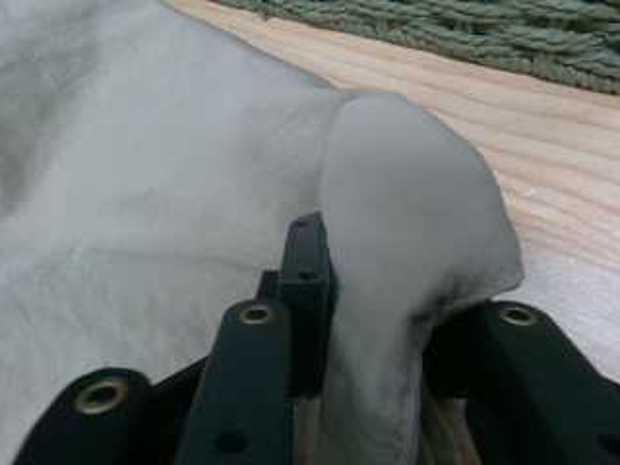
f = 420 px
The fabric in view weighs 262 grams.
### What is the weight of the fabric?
262 grams

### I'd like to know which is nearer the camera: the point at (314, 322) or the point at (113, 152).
the point at (314, 322)

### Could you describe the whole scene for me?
A black gripper with brass-coloured rings is pinching a fold of greyish-beige fabric, which spreads across the left side of the view. Beneath it is a light wooden surface with visible grain, and a green woven item runs along the top right edge.

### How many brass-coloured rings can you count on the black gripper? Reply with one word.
Three

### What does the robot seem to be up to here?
Gripping or picking up fabric

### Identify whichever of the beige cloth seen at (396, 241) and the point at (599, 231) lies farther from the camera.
the point at (599, 231)

